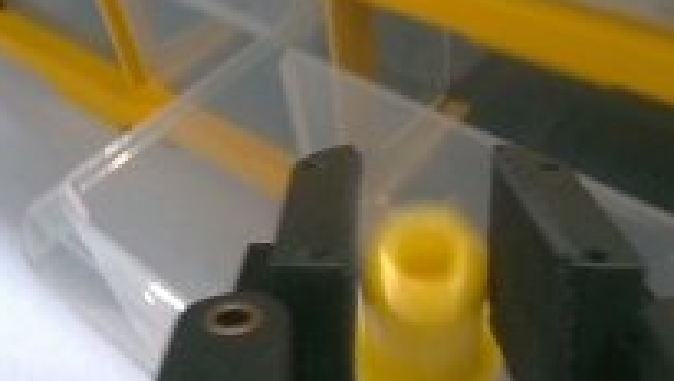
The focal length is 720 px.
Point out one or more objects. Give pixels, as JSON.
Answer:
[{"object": "clear drawer", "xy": [159, 224]}, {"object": "small yellow spool", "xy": [429, 307]}]

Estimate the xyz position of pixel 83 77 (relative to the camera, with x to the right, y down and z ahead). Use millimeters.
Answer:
(-112, -51, 321)

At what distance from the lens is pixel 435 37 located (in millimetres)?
209

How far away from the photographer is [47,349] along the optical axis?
0.251 meters

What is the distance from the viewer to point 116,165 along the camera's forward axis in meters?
0.156

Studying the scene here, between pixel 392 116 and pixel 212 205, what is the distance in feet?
0.457

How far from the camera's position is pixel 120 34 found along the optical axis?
289 millimetres

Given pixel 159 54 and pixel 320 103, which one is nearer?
pixel 320 103

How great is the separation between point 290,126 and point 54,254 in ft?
0.448

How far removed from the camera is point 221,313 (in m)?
0.072

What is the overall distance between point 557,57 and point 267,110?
7.5 centimetres

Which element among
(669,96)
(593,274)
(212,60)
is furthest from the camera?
(212,60)

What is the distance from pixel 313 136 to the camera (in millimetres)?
194

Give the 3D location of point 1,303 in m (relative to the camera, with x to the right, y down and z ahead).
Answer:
(-0.123, 0.042, 0.268)

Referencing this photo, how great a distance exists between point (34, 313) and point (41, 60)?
13.3 centimetres

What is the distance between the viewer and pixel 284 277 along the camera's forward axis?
7.7 cm

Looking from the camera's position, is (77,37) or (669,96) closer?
(669,96)

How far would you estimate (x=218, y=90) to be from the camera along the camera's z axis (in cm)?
17.1
